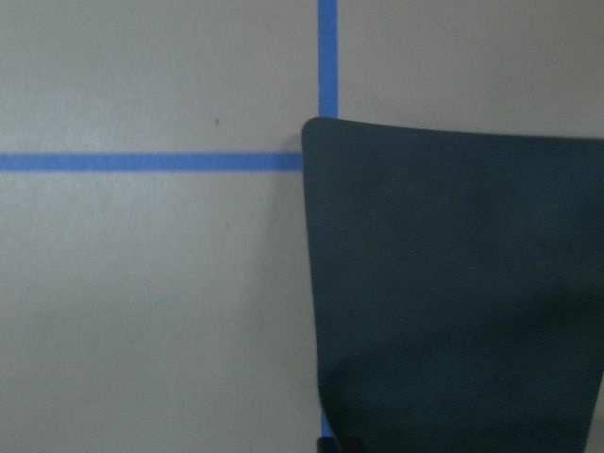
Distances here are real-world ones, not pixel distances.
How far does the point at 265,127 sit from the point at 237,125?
0.014 meters

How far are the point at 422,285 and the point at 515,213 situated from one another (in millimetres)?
57

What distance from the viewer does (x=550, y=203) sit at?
0.691 feet

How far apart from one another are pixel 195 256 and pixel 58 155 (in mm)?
87

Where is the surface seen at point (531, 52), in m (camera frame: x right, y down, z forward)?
(0.111, -0.084, 0.210)

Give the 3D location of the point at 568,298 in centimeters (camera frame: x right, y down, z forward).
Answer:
(12.9, 3.6, 21.0)

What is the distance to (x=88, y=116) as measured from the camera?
220mm

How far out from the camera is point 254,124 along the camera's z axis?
0.215 metres

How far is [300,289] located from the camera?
216mm

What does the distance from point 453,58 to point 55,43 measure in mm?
199

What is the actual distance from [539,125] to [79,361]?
0.846 ft

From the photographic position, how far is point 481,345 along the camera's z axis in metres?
0.210

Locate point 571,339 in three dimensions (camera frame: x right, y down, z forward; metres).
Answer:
(0.130, 0.055, 0.210)

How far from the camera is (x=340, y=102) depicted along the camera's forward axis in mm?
214

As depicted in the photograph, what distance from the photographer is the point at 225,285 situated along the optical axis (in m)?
0.218

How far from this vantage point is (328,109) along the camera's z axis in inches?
8.42

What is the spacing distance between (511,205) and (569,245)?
3.4 centimetres

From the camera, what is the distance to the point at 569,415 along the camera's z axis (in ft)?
0.692
